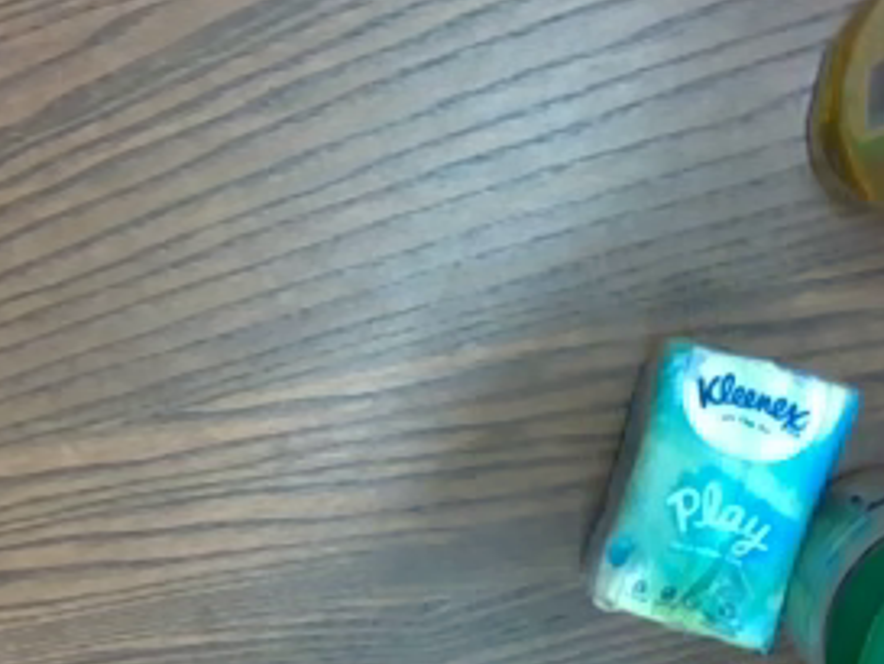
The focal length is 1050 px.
Q1. Would the tissue pack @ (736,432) need to be nudged right or left to be horizontally centred in the image?
A1. left

Q2. Is the width of the tissue pack under 90 millimeters?
A2. yes

